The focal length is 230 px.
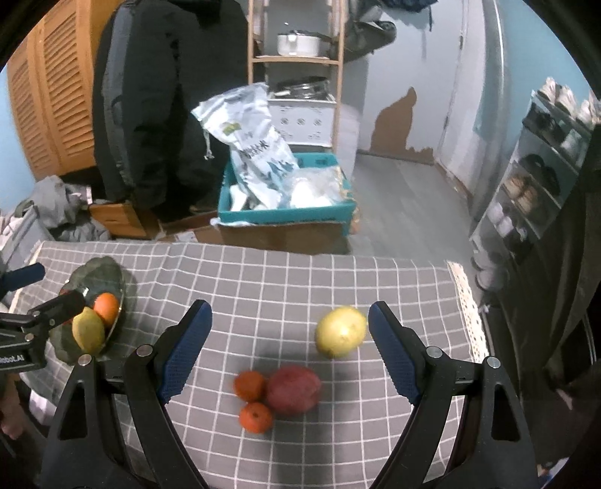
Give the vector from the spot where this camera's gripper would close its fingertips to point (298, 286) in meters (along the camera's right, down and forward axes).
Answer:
(0.013, 0.038, 0.268)

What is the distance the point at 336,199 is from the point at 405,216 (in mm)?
719

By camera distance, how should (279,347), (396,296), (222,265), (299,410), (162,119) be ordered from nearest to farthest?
(299,410)
(279,347)
(396,296)
(222,265)
(162,119)

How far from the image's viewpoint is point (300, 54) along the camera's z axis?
0.574 metres

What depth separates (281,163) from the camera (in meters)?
0.660

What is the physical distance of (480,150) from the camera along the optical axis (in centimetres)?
108.0

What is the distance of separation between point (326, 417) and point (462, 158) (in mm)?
1791

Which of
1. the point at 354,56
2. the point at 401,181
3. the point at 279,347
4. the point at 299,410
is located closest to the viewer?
the point at 299,410

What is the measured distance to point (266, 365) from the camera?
0.312 metres

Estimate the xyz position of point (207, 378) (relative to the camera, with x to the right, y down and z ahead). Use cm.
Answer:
(-12.3, 20.0, 28.6)

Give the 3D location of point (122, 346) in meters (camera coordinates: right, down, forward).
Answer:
(-0.279, 0.171, 0.281)

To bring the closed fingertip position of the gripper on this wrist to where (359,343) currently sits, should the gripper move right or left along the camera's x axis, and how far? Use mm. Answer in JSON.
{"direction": "right", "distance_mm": 95}

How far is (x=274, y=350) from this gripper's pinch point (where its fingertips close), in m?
0.239

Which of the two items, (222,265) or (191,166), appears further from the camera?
(191,166)

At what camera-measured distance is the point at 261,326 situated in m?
0.354

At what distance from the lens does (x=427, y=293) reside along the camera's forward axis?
371 millimetres

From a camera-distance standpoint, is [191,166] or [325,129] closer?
[191,166]

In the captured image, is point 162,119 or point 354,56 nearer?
point 162,119

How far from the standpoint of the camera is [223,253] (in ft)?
1.392

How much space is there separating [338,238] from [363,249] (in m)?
0.340

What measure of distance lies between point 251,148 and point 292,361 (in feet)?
1.661

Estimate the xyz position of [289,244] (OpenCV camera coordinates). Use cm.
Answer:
(-0.4, 0.3, 65.0)

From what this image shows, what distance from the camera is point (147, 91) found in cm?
41.8

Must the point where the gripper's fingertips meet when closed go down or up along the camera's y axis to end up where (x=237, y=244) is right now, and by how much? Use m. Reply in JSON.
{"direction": "up", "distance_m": 0.034}

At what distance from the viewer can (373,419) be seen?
0.244 m

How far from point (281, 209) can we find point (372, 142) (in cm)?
132.6

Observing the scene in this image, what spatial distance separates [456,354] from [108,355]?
1.935ft
